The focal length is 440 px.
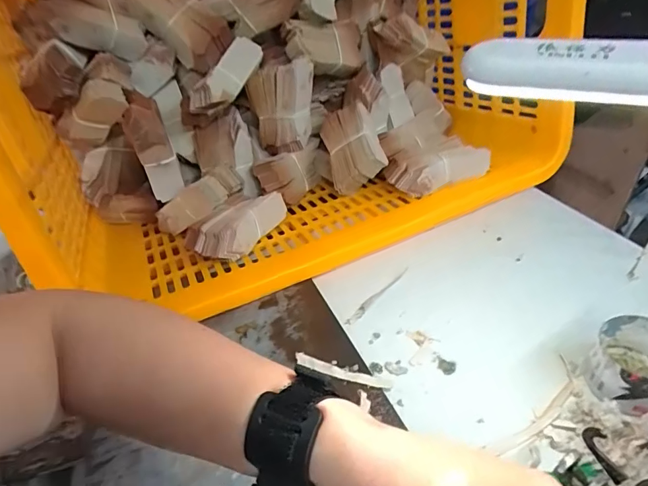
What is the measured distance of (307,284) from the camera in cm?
49.0

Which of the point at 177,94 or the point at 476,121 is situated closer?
the point at 177,94

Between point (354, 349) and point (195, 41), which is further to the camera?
point (195, 41)

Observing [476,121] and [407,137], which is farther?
[476,121]

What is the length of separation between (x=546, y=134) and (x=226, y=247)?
0.424 m

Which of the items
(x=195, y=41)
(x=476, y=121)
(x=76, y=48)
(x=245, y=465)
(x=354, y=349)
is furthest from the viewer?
(x=476, y=121)

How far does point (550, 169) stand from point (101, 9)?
59.4 cm

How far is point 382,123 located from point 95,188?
0.401 meters

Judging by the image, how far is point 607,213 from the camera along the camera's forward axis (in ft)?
4.740

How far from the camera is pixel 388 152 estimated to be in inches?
23.98

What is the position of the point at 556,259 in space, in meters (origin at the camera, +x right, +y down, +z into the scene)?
(0.267, 0.019, 0.503)

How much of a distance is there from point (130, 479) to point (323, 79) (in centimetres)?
51.9

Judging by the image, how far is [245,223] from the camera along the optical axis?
50.7 centimetres

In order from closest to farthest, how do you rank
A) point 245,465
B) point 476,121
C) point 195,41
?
point 245,465, point 195,41, point 476,121

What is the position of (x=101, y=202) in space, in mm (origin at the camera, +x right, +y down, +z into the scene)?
(-284, -52, 560)

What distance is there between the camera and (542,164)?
0.563m

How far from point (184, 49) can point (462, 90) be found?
1.381 feet

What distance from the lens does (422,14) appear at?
27.60 inches

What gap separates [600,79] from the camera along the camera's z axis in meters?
0.139

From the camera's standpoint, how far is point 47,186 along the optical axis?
1.479ft

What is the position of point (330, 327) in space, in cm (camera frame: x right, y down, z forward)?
(0.7, 8.7, 45.5)

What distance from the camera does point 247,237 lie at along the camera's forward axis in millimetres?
514

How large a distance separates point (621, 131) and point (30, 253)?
147.8 centimetres
